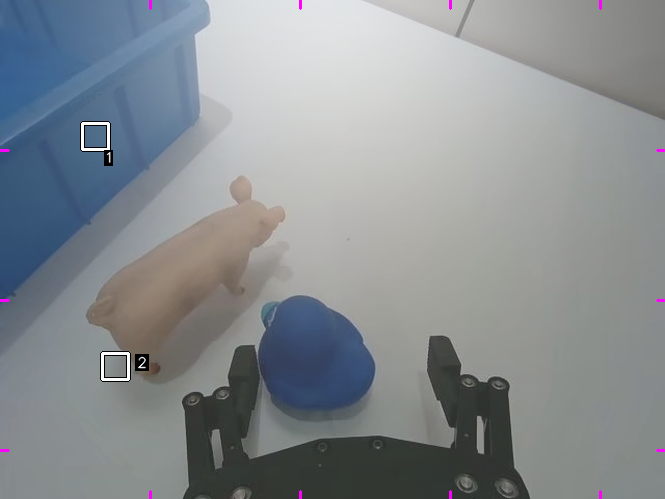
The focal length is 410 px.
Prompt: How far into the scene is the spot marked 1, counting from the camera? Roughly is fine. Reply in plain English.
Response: In camera coordinates, the spot marked 1 has a depth of 0.19 m.

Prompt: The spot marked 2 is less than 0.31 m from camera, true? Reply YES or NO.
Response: YES.

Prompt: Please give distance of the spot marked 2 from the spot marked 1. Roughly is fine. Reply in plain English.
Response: The Euclidean distance from the spot marked 2 to the spot marked 1 measures 0.11 m.

